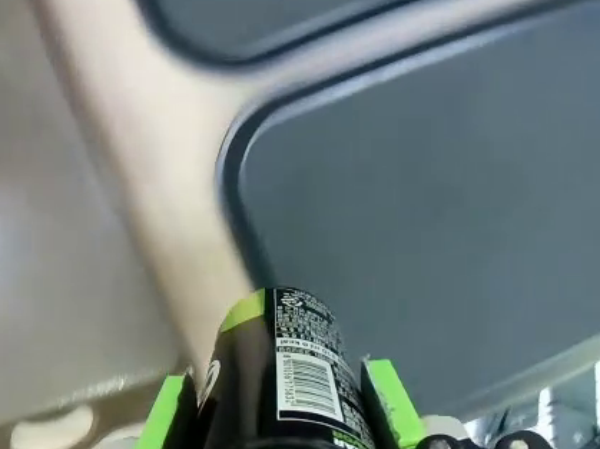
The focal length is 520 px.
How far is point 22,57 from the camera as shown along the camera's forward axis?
263 millimetres

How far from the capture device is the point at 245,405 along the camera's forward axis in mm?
119

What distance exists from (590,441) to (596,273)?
28.4 cm

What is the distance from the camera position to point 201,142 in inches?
11.54

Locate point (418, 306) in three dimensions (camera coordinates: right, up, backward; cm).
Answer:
(8.0, -5.4, -33.8)

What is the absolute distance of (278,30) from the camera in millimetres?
287

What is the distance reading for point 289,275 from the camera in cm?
32.0

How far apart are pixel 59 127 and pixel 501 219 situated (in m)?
0.284

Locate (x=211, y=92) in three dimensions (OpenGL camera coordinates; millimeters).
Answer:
(-49, 76, -287)

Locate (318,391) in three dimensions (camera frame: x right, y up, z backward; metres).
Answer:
(0.005, -0.041, -0.124)

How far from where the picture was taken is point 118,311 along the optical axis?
312mm

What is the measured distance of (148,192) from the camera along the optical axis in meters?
0.296

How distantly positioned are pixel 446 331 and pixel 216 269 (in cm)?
16.0

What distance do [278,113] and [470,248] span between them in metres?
0.153

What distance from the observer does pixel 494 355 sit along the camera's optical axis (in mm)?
348

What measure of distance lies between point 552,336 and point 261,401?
30.1 cm

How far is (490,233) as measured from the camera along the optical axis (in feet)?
1.088

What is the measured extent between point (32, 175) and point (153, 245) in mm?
87
